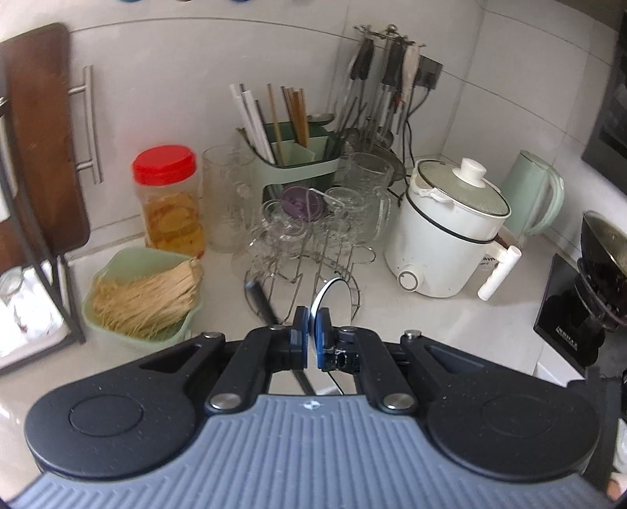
point x=537, y=267 observed depth	0.613 meters
distance from camera to point x=497, y=307	0.470 meters
which farther point x=490, y=42 vs point x=168, y=51	point x=490, y=42
measured depth of point x=399, y=53	0.420 meters
est. distance point x=399, y=53 to point x=323, y=325	0.507 meters
